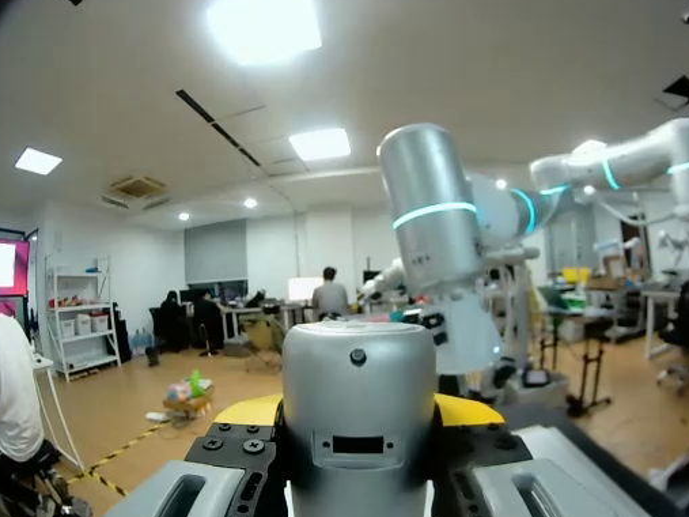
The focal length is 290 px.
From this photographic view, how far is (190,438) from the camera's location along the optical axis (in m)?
1.616

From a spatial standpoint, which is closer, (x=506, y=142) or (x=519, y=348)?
(x=519, y=348)

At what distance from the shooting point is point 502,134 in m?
2.738

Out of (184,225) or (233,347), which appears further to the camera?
(184,225)

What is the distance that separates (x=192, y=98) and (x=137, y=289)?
384.6 cm

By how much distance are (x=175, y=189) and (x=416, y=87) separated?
346.2cm

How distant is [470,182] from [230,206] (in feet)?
15.566

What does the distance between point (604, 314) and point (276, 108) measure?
3.050 m

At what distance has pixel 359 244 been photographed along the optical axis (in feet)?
16.232

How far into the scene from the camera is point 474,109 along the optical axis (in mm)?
2332

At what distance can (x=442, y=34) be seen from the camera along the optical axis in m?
1.426

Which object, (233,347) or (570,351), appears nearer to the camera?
(570,351)

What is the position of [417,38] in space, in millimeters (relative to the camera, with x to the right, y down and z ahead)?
(462, -1512, 1498)

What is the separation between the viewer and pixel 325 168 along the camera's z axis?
3.777 meters

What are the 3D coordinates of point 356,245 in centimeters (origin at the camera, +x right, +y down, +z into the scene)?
(20.9, -22.2, 494.9)

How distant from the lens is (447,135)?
309mm

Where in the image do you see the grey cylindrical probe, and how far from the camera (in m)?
(358, 440), 0.067 m

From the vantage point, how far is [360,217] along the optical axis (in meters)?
4.985
